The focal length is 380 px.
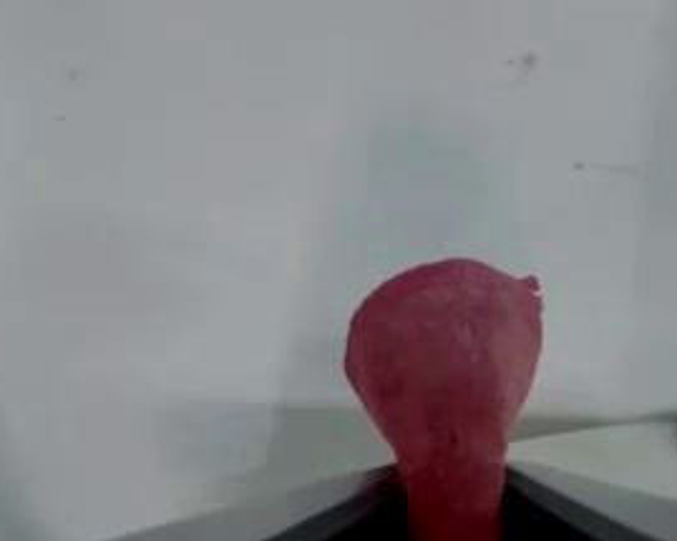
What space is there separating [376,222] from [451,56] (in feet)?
0.309

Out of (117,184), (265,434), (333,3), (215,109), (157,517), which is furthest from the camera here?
(157,517)

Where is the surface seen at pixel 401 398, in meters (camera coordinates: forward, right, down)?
(0.092, 0.015, 0.033)

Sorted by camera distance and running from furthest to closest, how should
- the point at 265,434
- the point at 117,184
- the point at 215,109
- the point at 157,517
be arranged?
the point at 157,517 → the point at 265,434 → the point at 117,184 → the point at 215,109

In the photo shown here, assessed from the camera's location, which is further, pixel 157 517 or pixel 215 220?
pixel 157 517

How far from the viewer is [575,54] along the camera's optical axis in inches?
6.09

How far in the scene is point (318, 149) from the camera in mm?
194

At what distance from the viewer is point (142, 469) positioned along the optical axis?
0.310 meters

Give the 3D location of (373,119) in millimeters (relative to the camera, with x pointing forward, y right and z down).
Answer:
(185, 15, -76)

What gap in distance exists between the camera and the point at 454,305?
0.317 ft

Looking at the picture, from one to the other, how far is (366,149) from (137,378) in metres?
0.226

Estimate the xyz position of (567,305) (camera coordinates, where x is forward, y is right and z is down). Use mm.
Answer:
(212, 145, 23)

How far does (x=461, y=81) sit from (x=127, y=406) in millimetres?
318

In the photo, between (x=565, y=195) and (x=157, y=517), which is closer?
(x=565, y=195)

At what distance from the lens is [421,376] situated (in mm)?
92

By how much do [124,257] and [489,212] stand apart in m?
0.218

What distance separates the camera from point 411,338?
0.096 m

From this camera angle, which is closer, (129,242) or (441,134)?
(441,134)

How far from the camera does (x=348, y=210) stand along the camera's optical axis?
0.205m

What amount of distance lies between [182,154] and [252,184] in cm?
4.2

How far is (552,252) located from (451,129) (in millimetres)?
95

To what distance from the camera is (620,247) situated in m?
0.192

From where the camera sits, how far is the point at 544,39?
0.155m
